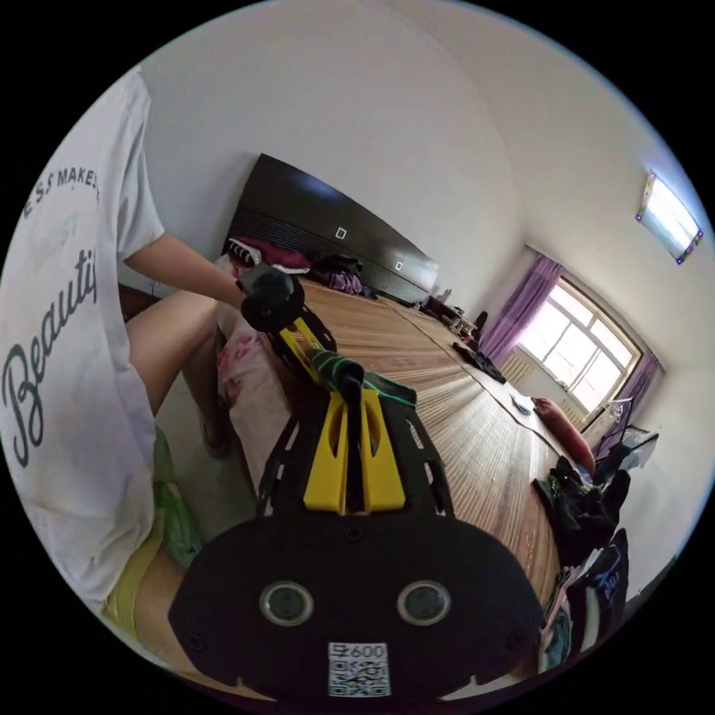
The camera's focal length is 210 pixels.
Of the point at [372, 550] and the point at [479, 299], the one farther from the camera is the point at [479, 299].
The range from the camera to the point at [184, 441] is 0.68 m.
The distance from the camera to the point at [459, 295] comes out to 3.10 m.
The point at [526, 373] has a depth from the camera of 3.48 m.
Given the point at [383, 319] and the point at [489, 225], the farther one from the lens is the point at [489, 225].
The estimated distance from the point at [459, 295] to the point at [479, 299] is 0.88 m.
